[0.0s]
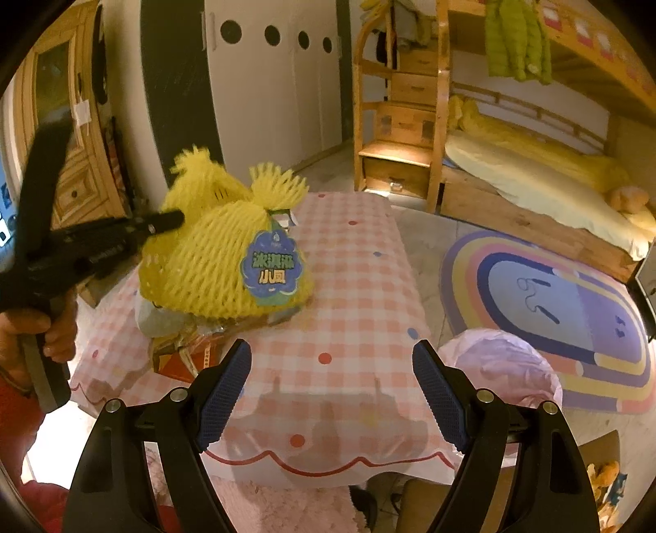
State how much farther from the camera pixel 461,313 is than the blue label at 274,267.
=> 0.558 m.
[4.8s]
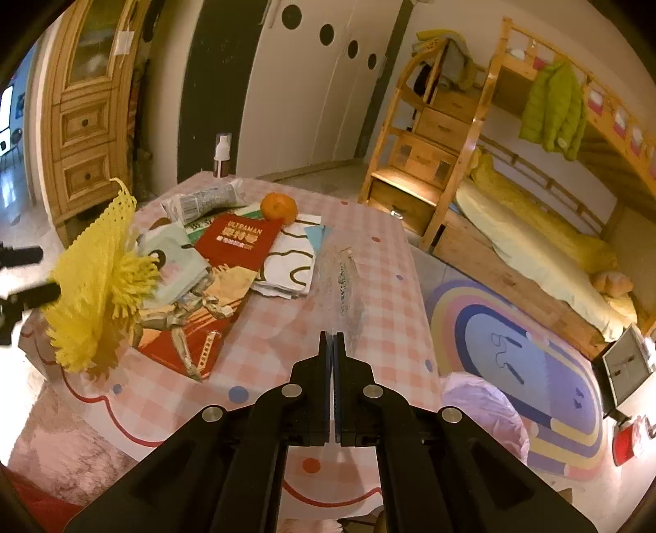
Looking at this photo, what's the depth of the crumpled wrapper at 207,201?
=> 0.267 m.
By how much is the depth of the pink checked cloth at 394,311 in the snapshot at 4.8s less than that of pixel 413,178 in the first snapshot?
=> 1.072 m.
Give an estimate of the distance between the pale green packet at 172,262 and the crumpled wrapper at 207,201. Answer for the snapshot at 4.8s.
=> 0.106 m.
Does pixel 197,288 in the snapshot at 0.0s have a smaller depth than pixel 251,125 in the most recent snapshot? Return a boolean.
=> True
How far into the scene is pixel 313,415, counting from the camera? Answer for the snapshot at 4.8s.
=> 0.070 m.
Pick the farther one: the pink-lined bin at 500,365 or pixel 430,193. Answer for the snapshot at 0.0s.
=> Pixel 430,193.
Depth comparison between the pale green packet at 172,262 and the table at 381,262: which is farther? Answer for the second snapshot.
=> The table.
